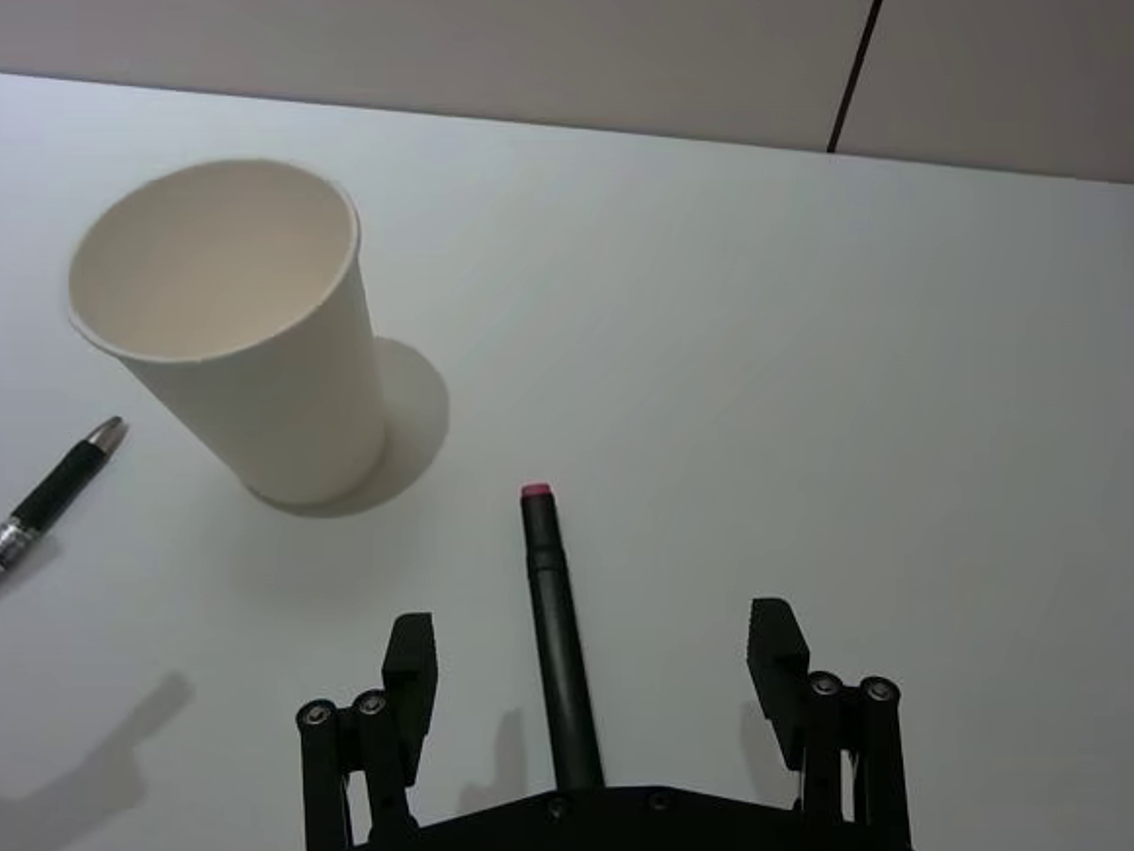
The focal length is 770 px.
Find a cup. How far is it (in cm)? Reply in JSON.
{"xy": [214, 280], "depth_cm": 27.7}
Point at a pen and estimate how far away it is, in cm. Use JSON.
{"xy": [4, 548], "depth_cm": 28.9}
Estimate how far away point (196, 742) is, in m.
0.263
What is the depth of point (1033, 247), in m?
0.390
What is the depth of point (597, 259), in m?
0.389
